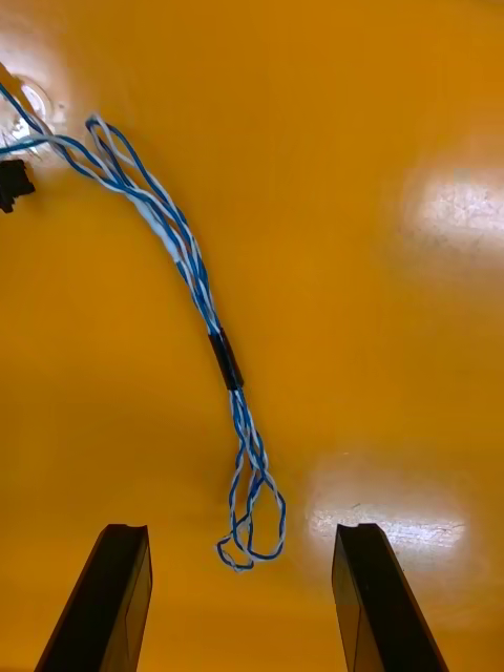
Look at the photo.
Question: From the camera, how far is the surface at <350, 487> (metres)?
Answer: 0.149

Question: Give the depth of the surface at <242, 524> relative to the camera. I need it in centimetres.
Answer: 14.9

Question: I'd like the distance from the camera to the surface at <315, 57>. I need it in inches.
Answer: 4.2

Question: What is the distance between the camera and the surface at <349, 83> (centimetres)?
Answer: 10.8

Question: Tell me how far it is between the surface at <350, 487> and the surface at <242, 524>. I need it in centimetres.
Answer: 4.1

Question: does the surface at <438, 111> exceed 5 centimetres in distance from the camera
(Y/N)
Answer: Y

